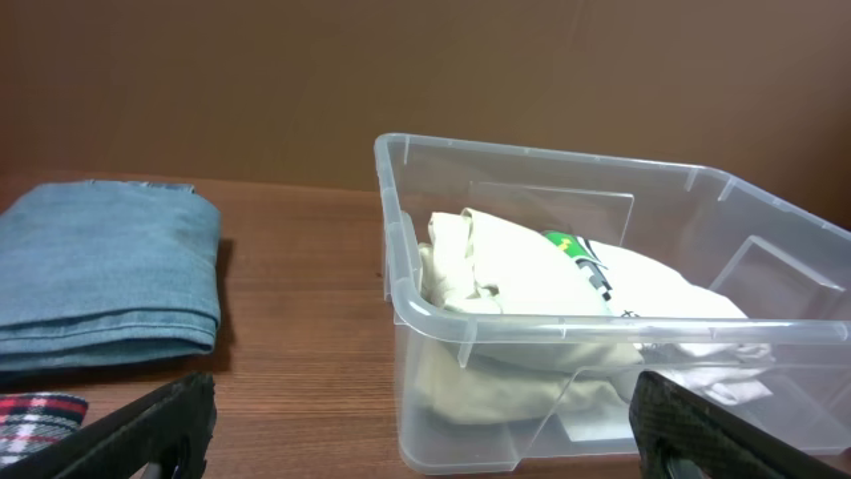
The forward offset of the blue garment located at (x=111, y=241) from the gripper's fingertips along the gripper's pointing direction is twenty-three centimetres.
Measured sideways from the fingers, the position of the blue garment located at (x=111, y=241) is twenty-five centimetres left.
Only counting the approach direction, the plaid garment located at (x=43, y=414) is forward of the fingertip plane by eight centimetres.
The left/right gap between the gripper fingers and the plaid garment located at (x=43, y=414) measures nineteen centimetres left.
Aligning the fingers with the plaid garment located at (x=43, y=414), as seen in the wrist camera, takes a vertical move of ten centimetres down.
